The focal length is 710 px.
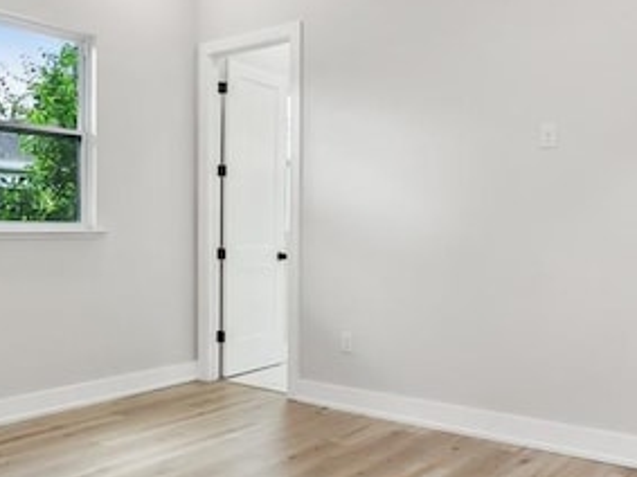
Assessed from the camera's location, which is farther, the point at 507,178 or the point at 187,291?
the point at 187,291

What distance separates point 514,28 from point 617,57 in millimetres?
544

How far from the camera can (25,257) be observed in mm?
3925

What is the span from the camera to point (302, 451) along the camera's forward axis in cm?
350

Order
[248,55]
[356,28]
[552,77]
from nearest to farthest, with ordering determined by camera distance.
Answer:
[552,77], [356,28], [248,55]

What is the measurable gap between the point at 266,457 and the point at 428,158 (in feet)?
6.01

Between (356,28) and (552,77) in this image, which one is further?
(356,28)

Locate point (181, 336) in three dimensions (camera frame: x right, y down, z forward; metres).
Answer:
(-0.98, 0.69, 4.95)

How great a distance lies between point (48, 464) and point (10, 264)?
1221 mm

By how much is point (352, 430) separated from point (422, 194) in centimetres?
136

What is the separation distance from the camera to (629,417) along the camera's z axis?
3.45m

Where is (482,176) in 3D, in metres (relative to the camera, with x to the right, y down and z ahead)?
(0.86, -0.33, 3.82)

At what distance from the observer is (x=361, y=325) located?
429cm

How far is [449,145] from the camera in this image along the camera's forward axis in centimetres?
394

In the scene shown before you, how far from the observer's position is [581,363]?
141 inches

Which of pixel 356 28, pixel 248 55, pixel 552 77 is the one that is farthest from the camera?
pixel 248 55

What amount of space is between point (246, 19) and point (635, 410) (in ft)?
10.8

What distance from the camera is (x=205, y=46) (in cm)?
491

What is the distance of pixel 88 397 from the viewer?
4262 millimetres

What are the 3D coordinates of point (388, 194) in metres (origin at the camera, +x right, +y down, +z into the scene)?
(0.39, -0.26, 4.16)

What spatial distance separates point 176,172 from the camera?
487 centimetres

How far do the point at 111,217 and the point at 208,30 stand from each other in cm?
153

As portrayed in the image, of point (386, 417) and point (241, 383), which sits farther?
point (241, 383)
